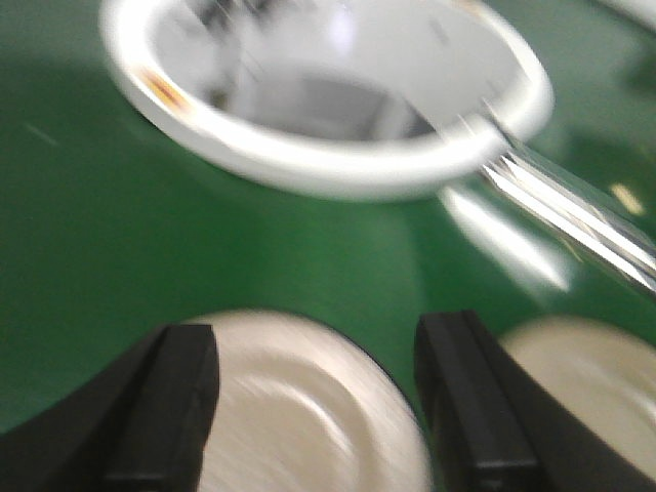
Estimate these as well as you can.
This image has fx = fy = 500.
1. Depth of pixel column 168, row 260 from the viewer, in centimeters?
approx. 45.5 cm
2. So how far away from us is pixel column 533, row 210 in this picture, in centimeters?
approx. 61.0 cm
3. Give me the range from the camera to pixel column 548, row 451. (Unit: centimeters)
approx. 7.5 cm
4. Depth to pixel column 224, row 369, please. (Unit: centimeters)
approx. 35.6 cm
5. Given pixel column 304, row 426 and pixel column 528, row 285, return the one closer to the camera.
pixel column 304, row 426
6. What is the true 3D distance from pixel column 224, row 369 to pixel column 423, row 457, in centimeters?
approx. 14.8 cm
